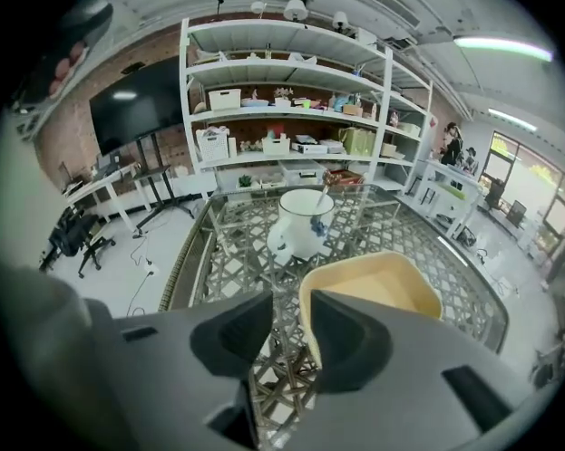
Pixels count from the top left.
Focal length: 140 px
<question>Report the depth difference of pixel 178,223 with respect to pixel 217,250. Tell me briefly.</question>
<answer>by 116.9 cm</answer>
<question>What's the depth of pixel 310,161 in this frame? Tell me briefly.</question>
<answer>Roughly 154.1 cm from the viewpoint.</answer>
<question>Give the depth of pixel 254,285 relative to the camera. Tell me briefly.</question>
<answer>The camera is 19.8 cm from pixel 254,285.</answer>
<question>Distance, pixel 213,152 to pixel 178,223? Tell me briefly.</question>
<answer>96.3 cm or so.</answer>
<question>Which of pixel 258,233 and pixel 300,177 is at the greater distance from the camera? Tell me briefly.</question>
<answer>Pixel 300,177 is farther.</answer>
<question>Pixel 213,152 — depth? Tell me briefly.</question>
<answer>102.7 cm, roughly.</answer>
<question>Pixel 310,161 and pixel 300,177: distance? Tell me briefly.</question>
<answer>It comes to 43.2 cm.</answer>
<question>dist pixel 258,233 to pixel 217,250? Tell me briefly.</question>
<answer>About 9.0 cm, straight-line.</answer>
